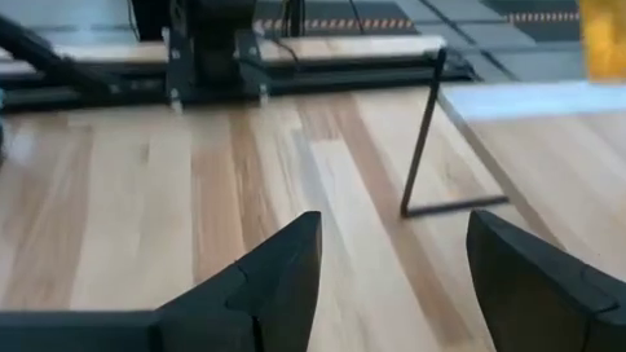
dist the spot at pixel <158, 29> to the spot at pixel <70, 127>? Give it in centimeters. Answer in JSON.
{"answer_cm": 44.7}

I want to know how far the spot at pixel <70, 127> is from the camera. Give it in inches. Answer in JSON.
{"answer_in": 20.0}

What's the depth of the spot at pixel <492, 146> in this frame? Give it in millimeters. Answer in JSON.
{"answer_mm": 262}

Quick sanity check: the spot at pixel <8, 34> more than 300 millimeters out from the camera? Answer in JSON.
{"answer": true}

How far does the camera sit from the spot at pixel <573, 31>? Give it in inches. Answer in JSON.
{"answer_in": 116.7}

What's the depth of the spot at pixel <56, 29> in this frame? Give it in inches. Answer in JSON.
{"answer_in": 103.4}

